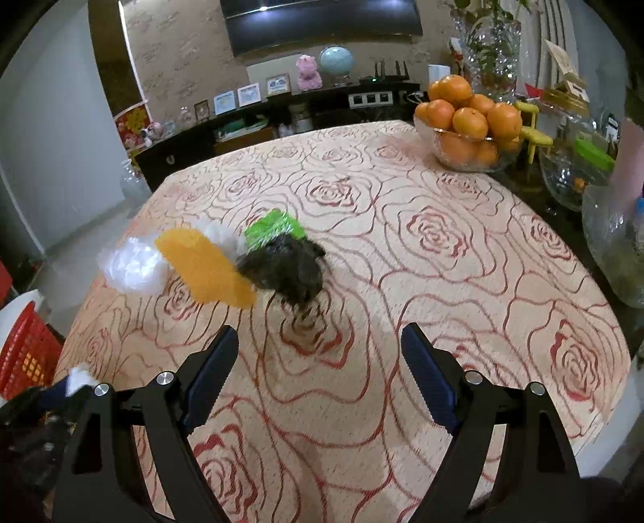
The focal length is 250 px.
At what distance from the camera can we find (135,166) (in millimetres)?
1420

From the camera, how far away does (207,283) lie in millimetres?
181

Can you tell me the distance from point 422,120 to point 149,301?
1.386 ft

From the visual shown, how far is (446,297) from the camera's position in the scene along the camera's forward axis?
0.170 metres

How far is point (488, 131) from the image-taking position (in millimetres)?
230

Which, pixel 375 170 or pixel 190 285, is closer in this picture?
pixel 190 285

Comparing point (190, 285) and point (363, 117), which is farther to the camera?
point (363, 117)

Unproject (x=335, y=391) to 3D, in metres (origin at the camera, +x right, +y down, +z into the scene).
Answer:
(0.009, 0.078, 0.139)

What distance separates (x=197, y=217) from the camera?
336mm

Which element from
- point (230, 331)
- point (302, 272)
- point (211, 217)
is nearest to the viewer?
point (230, 331)

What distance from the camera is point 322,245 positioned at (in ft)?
0.781

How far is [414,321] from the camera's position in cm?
16.3

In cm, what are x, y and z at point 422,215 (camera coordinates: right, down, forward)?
(10.9, -5.2, 24.6)

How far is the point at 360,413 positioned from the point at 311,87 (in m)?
1.381

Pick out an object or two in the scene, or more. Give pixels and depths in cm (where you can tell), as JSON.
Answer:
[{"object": "black wrapper", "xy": [290, 269], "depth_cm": 15.9}, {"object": "vase", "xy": [489, 48]}, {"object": "clear plastic bag", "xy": [133, 265]}, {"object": "orange sponge", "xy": [205, 269], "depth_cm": 16.4}, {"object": "green wrapper", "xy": [272, 231]}, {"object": "dark sideboard", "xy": [191, 144], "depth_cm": 114.5}]

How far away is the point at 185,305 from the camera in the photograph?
21.1 centimetres

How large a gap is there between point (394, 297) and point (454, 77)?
0.313 m

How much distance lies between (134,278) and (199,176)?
1.183 feet
